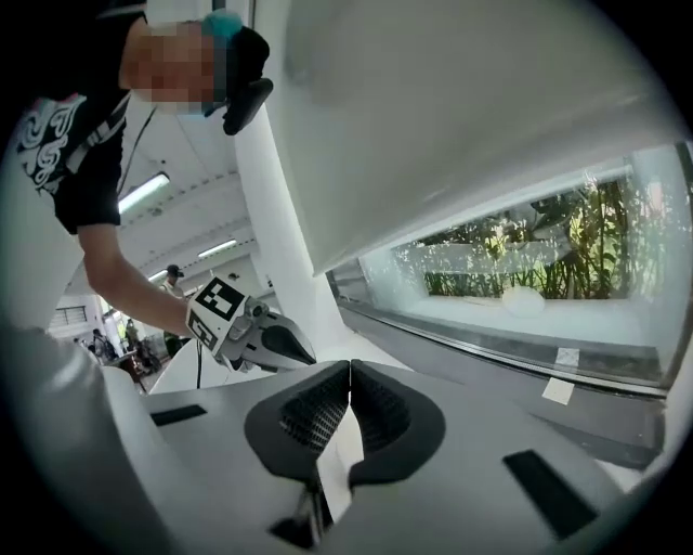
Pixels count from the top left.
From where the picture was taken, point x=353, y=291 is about 116.6 cm away.
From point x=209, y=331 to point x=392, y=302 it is 81.3 cm.
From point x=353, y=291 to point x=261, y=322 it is 95.0 cm.
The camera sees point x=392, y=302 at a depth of 86.4 cm.
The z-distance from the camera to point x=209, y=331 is 17.2 cm.
